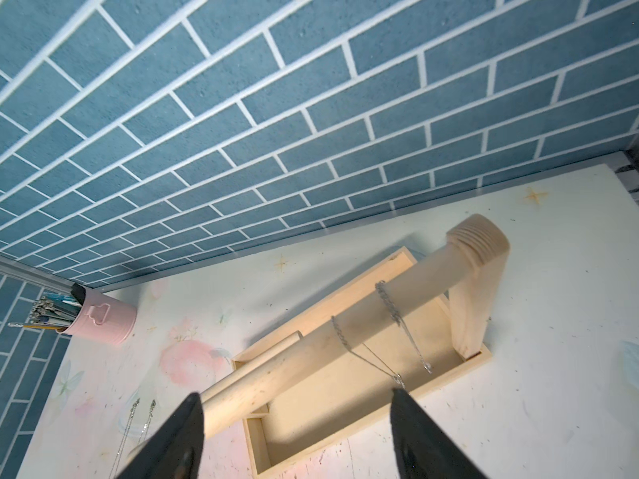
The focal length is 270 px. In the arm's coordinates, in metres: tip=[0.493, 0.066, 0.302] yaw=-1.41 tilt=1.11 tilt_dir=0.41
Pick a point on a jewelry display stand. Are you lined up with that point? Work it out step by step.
Jewelry display stand: at (292, 368)
Spot straight below the gripper: (405, 429)
Offset right in the image ≈ -0.024 m
Offset up in the image ≈ 0.021 m
Image right, in the arm's axes = (cos(yaw), sin(yaw)) = (cos(-1.41), sin(-1.41)) = (0.160, -0.987)
Image up, in the arm's axes = (-sin(yaw), cos(yaw)) = (0.987, 0.160)
Move = offset right × image right + offset up × image up = -0.024 × (0.160, -0.987) + 0.021 × (0.987, 0.160) = (0.017, 0.027) m
New position = tip + move = (0.493, 0.066) + (0.017, 0.027) = (0.510, 0.093) m
Distance to move = √(0.017² + 0.027²) = 0.032 m
Lined up (within 0.02 m)? 0.032 ≥ 0.02, so no
